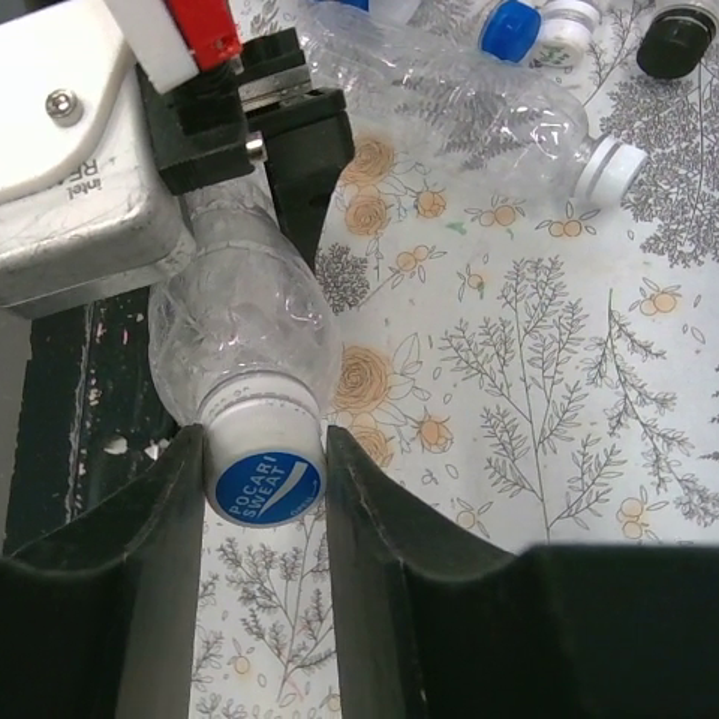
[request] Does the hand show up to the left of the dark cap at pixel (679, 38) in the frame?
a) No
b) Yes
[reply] b)
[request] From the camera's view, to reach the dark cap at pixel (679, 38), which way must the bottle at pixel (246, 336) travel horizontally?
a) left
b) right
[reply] b)
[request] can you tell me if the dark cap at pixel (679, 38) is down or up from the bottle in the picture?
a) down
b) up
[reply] b)
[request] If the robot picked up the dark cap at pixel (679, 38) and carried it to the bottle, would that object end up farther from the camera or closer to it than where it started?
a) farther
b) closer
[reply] b)
